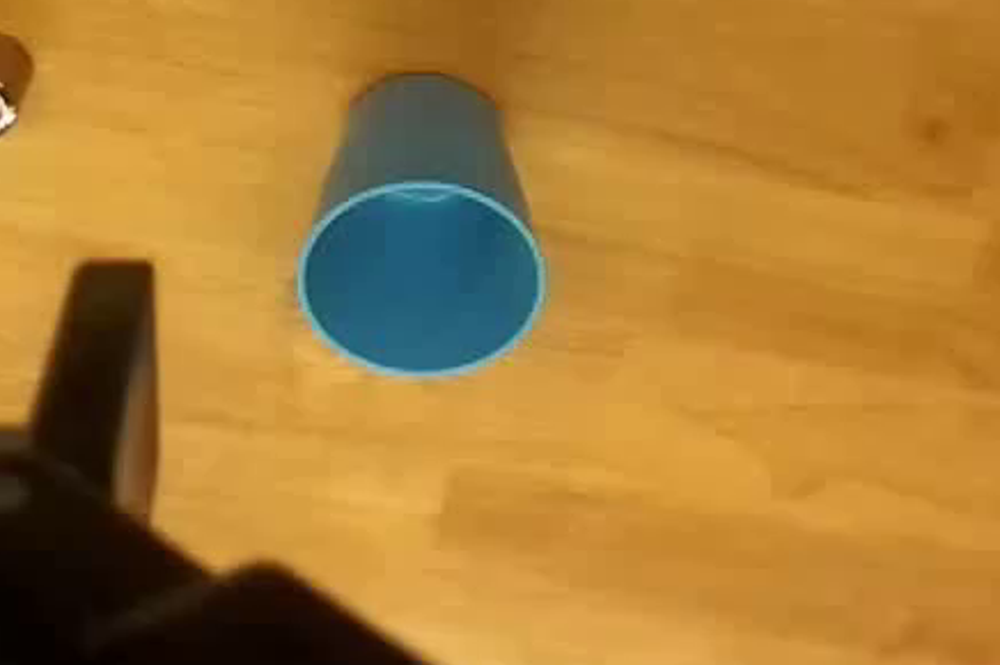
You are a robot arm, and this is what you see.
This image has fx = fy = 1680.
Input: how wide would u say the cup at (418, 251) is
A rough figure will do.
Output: About 0.07 m
